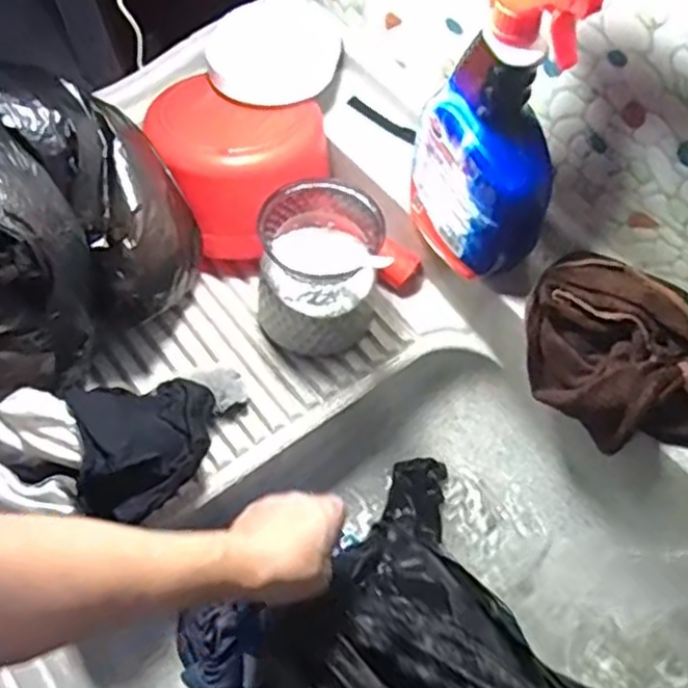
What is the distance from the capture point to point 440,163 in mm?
601

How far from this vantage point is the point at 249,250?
0.680 metres

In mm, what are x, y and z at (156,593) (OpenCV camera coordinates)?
(-107, 143, 430)

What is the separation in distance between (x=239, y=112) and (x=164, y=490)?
0.345 m

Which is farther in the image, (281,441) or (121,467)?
(281,441)

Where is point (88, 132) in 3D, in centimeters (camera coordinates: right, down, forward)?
(-19.5, -16.2, 56.6)

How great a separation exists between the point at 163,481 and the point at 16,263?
0.206 metres

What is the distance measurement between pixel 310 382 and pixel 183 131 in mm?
252

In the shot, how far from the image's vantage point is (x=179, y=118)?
26.42 inches

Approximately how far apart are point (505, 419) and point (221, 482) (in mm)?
287

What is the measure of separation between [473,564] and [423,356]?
0.657ft

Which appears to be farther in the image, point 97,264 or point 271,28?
point 271,28

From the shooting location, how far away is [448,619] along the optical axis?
1.953 feet

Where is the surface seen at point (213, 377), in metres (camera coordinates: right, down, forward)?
(-0.110, 0.028, 0.630)

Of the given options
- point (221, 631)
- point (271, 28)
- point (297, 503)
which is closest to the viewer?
point (297, 503)

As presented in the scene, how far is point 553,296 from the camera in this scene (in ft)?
1.973

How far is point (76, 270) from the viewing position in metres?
0.557

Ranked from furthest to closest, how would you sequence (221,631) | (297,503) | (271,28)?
(271,28) → (221,631) → (297,503)

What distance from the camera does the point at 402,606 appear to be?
616mm

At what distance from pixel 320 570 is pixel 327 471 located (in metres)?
0.187

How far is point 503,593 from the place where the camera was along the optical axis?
0.696 m

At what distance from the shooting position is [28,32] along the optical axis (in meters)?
1.833

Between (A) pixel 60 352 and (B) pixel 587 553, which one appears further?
(B) pixel 587 553
